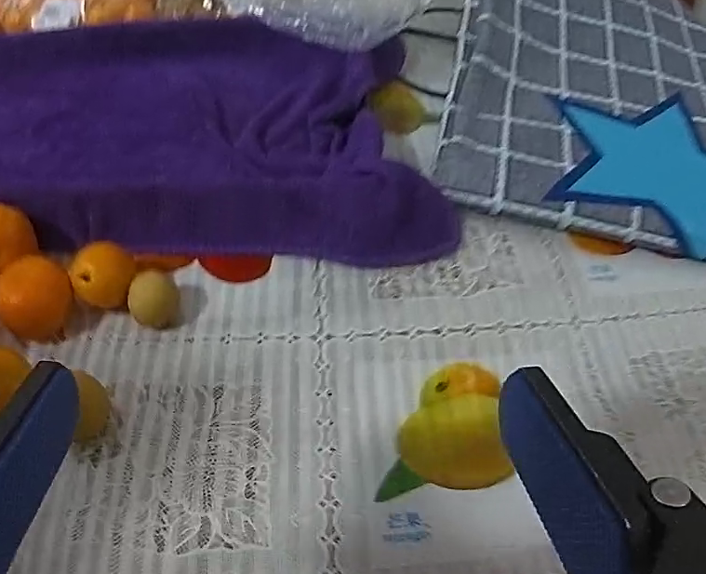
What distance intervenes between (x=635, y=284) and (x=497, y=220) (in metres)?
0.087

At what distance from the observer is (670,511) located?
71 mm

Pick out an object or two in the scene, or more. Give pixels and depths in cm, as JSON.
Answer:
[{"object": "blue star", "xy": [635, 130], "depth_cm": 34.5}, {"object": "towel", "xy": [138, 130], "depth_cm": 34.8}]

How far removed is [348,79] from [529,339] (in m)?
0.200

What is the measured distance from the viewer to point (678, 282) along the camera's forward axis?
0.947ft

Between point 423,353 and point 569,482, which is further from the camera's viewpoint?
point 423,353

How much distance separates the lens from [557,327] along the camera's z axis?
26.7 cm

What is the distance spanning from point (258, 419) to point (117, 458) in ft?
0.195

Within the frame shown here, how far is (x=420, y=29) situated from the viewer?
0.452m

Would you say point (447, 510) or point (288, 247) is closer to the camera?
point (447, 510)

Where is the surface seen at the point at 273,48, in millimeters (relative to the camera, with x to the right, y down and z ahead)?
(-57, -178, 401)

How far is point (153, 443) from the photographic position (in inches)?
8.47

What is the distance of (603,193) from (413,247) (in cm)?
11.6

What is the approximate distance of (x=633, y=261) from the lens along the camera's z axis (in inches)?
11.68

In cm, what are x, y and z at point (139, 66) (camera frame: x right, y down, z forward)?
(-16.6, -17.1, 40.3)

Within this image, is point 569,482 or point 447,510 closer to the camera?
point 569,482

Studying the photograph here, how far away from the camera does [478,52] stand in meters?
0.363

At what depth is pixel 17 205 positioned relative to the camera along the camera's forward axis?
0.854 ft
